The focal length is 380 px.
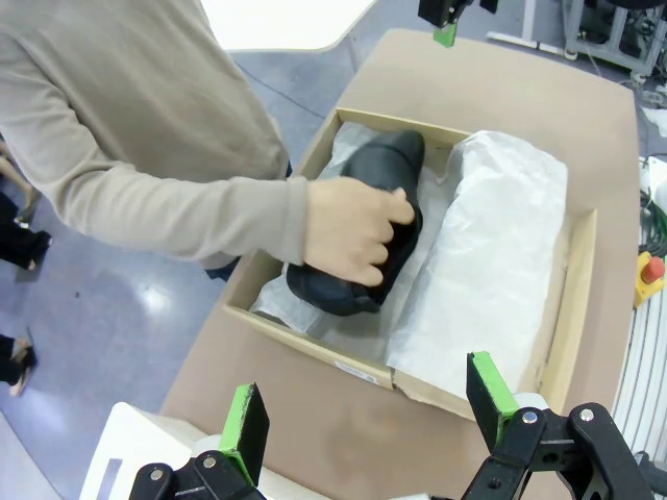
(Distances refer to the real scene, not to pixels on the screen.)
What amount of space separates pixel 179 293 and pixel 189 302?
0.262ft

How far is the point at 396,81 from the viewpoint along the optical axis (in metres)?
0.703

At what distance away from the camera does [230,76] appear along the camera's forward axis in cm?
55.8

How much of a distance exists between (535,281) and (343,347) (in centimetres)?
26.7

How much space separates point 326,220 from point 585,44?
237.1cm

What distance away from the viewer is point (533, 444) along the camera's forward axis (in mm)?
78

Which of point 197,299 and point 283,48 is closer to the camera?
point 283,48

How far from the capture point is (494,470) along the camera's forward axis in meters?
0.073

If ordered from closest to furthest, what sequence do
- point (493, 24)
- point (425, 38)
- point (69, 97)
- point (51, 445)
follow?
point (69, 97) → point (425, 38) → point (51, 445) → point (493, 24)

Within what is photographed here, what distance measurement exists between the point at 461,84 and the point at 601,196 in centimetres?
34.6

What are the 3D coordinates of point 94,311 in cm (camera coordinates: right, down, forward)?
(-134.5, 31.2, 181.2)

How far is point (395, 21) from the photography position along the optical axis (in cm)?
213.2

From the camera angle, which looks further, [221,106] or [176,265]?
[176,265]

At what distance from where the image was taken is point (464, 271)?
408 mm

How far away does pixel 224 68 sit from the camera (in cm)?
54.0

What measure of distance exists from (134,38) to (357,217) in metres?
0.375

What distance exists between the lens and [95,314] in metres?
1.807

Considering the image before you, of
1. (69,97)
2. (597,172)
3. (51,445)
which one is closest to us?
(69,97)

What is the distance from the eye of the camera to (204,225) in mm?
322

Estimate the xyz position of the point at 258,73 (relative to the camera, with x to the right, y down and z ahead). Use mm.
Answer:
(-471, -1144, 2148)

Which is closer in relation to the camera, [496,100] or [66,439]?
[496,100]

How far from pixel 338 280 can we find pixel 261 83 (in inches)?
81.69

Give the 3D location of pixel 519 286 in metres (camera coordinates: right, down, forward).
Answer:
(0.228, 0.038, 0.427)
